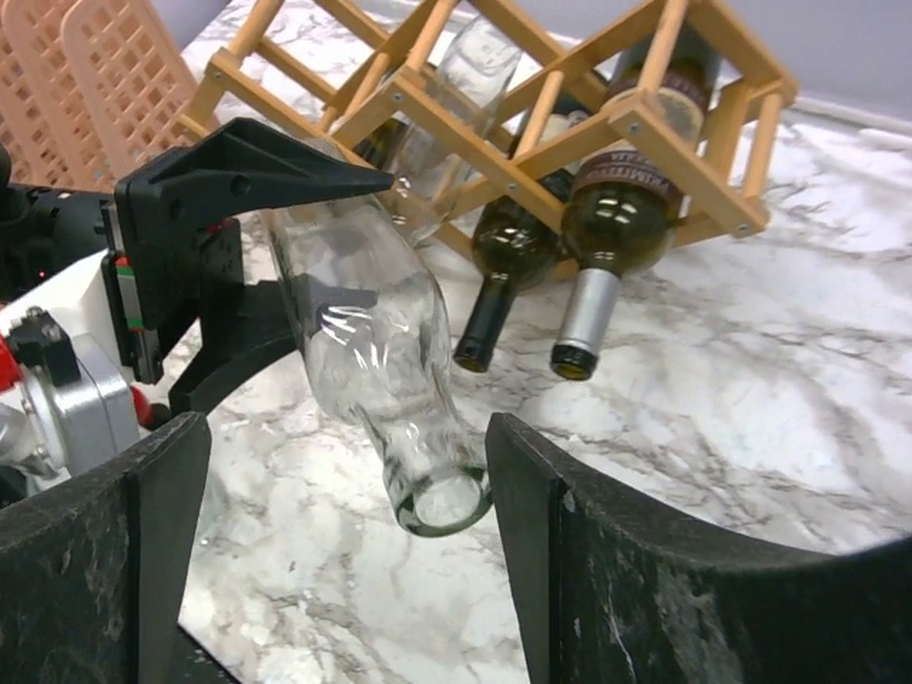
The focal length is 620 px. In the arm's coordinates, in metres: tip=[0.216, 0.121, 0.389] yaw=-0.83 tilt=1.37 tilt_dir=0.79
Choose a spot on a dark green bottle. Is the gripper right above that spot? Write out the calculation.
Dark green bottle: pixel (517, 245)
Going straight down, the gripper lands at: (477, 598)
Offset right in the image ≈ 0.060 m
Offset up in the image ≈ 0.246 m
Image right, in the arm's axes = (cos(yaw), sin(yaw)) = (cos(-0.83), sin(-0.83)) = (0.675, -0.738)
Image up, in the arm's axes = (-sin(yaw), cos(yaw)) = (0.738, 0.675)
Move = offset right × image right + offset up × image up = 0.060 × (0.675, -0.738) + 0.246 × (0.738, 0.675) = (0.222, 0.122) m
Goal = tip + move = (0.216, 0.121) + (0.222, 0.122) = (0.438, 0.243) m
Length of the move = √(0.222² + 0.122²) = 0.253 m
Lined up (within 0.02 m)? 0.253 ≥ 0.02, so no
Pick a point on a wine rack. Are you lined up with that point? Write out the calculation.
Wine rack: pixel (727, 213)
Going straight down, the gripper lands at: (477, 598)
Offset right in the image ≈ 0.184 m
Offset up in the image ≈ 0.198 m
Image right, in the arm's axes = (cos(yaw), sin(yaw)) = (cos(-0.83), sin(-0.83)) = (0.675, -0.738)
Image up, in the arm's axes = (-sin(yaw), cos(yaw)) = (0.738, 0.675)
Move = offset right × image right + offset up × image up = 0.184 × (0.675, -0.738) + 0.198 × (0.738, 0.675) = (0.270, -0.002) m
Goal = tip + move = (0.216, 0.121) + (0.270, -0.002) = (0.486, 0.119) m
Length of the move = √(0.270² + (-0.002)²) = 0.270 m
Lined up (within 0.02 m)? 0.270 ≥ 0.02, so no
